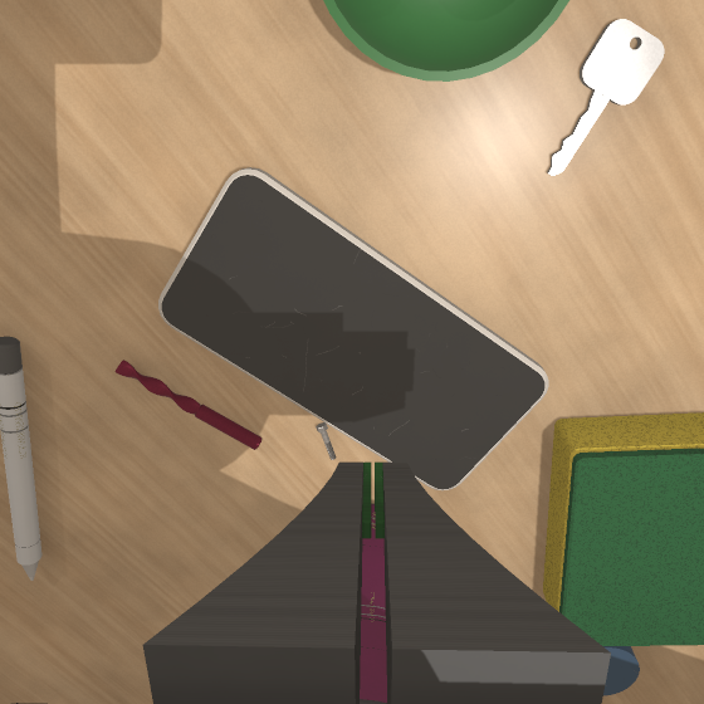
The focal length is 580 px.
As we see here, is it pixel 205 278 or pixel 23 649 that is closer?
pixel 205 278

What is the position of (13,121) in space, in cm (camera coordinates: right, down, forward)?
(-13.1, -8.9, 22.3)

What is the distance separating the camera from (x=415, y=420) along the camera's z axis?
258 millimetres

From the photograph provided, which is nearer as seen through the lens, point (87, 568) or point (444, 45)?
point (444, 45)

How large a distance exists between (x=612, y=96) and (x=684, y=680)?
1.036ft

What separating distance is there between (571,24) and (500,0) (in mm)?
27

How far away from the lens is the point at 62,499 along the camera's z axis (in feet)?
0.972

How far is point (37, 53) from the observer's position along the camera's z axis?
0.700 feet

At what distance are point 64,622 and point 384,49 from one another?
0.340 metres

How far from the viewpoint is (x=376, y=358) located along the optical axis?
0.811 ft

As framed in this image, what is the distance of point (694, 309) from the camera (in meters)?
0.240

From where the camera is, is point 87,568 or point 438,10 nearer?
point 438,10

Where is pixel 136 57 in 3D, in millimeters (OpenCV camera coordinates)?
(-79, -108, 212)

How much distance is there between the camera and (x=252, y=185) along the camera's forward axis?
22.1 cm

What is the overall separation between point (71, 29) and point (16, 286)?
0.106m

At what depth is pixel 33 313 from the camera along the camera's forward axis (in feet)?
0.838

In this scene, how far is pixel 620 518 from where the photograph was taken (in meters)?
0.242

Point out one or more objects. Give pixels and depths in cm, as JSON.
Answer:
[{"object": "bolt", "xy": [326, 439], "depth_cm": 27.0}, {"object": "key", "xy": [611, 79], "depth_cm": 20.4}, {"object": "marker", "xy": [18, 456], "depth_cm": 27.4}, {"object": "phone", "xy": [347, 332], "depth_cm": 24.3}, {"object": "sponge", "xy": [627, 528], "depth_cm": 24.4}]
